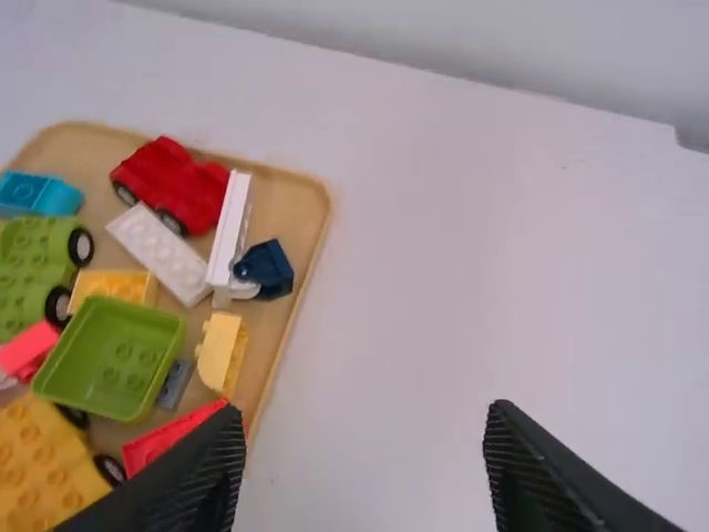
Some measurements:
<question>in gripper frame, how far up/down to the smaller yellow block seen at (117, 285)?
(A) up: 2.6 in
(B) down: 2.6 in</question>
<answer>(B)</answer>
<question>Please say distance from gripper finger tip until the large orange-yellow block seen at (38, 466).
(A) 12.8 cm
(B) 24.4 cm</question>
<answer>(B)</answer>
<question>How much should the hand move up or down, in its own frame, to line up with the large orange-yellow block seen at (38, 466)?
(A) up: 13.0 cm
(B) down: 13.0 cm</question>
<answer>(B)</answer>
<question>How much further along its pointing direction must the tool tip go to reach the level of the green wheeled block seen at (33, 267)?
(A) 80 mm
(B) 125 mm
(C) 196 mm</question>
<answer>(C)</answer>
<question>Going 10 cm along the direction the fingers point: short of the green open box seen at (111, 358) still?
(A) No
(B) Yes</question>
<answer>(B)</answer>
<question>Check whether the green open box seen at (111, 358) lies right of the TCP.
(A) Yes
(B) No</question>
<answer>(B)</answer>
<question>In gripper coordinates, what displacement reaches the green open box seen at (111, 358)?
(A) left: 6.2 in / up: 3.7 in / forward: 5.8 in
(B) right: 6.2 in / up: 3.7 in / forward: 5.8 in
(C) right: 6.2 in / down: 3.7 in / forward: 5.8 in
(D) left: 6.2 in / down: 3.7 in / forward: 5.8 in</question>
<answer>(D)</answer>
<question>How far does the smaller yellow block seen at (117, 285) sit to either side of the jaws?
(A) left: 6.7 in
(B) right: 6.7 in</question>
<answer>(A)</answer>
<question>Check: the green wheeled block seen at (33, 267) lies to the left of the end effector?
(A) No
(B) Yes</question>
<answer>(B)</answer>
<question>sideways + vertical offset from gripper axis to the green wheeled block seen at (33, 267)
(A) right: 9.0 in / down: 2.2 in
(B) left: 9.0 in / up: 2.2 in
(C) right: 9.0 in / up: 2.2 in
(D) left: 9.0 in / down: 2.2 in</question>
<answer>(D)</answer>
